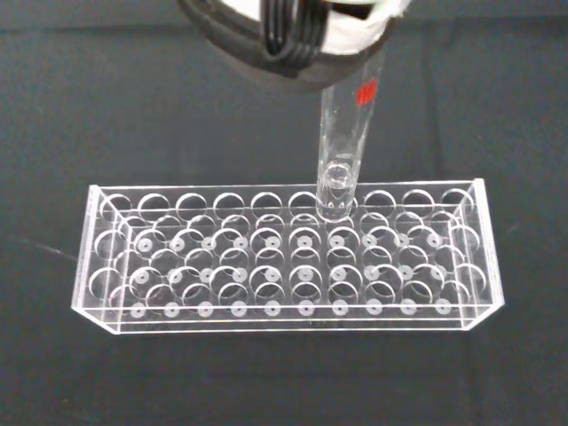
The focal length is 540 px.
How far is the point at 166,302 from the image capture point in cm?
38.5

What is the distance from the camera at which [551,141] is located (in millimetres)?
429

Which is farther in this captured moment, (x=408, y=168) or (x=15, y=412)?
(x=408, y=168)

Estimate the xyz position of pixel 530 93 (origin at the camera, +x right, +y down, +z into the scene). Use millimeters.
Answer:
(199, -98, 448)

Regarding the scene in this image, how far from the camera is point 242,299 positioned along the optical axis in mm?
385

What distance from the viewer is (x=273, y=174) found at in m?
0.42

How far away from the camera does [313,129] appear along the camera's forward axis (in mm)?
440

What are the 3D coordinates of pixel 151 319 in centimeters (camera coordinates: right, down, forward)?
(-9.4, 7.4, 37.9)

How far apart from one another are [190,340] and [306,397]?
0.288ft

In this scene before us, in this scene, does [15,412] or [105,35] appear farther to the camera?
[105,35]

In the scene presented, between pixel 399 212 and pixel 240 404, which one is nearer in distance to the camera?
pixel 240 404

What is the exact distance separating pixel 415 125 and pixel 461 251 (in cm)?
11.8

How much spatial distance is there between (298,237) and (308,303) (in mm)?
50

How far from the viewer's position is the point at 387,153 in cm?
42.9

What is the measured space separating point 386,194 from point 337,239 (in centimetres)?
5.2

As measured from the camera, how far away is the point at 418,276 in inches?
15.26

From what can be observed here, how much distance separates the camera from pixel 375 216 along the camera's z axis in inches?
16.00
